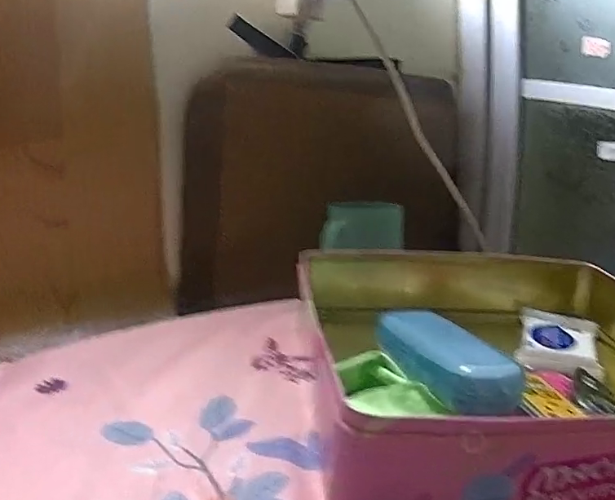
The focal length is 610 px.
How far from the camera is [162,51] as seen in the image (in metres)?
0.545

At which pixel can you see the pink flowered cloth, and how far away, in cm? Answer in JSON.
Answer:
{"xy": [42, 479], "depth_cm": 31.5}

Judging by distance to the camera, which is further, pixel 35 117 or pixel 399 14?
pixel 399 14

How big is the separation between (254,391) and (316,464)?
4.06 inches

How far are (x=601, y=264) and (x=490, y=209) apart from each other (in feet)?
0.559

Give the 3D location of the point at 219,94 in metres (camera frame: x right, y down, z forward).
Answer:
(-0.081, -0.153, 0.574)

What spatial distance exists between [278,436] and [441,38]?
581 millimetres

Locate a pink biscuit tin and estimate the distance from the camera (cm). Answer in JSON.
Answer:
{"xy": [514, 479], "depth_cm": 27.8}

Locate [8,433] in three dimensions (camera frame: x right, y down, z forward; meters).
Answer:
(-0.203, 0.120, 0.364)

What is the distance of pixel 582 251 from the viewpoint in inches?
25.87

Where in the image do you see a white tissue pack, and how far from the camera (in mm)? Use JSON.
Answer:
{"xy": [556, 339], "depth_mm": 514}

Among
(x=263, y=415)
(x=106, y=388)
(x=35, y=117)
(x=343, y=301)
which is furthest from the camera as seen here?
(x=343, y=301)

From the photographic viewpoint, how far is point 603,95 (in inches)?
23.79

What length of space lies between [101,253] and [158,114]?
14.3 cm

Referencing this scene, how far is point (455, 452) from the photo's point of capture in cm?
27.2

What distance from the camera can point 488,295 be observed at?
58.4 cm

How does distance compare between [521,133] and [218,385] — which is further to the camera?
[521,133]

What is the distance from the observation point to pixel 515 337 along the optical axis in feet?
1.775

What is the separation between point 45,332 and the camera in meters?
0.543

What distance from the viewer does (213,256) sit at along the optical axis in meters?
0.615

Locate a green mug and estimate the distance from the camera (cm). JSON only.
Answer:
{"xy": [363, 226], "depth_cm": 63.4}

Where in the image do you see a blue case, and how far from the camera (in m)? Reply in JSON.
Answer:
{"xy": [445, 361], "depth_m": 0.351}
